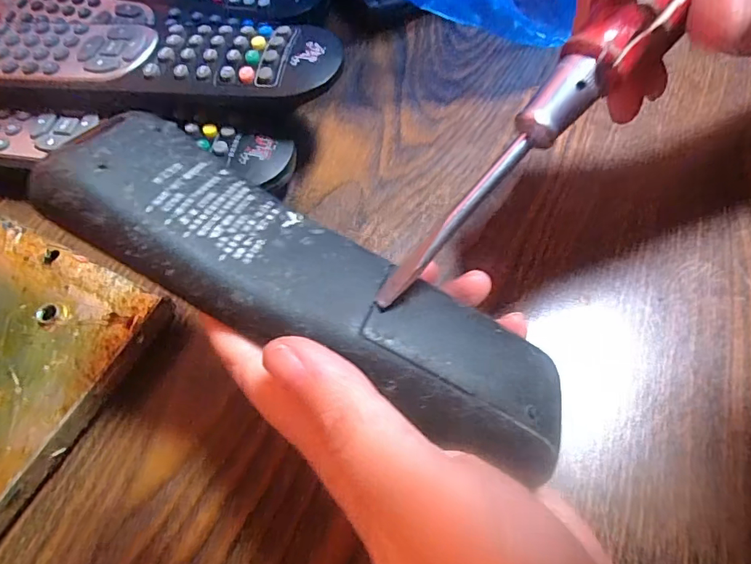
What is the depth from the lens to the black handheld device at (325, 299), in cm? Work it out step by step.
Edge pixels: (54, 150), (559, 451)
Actual size across the line of sight ≈ 15.8 cm
Size in pixels = √((559 − 54)² + (451 − 150)²) = 588 px
Focal length ≈ 470 px
Depth = focal length × actual size ÷ size in pixels = 470 × 15.8 ÷ 588 = 12.6 cm
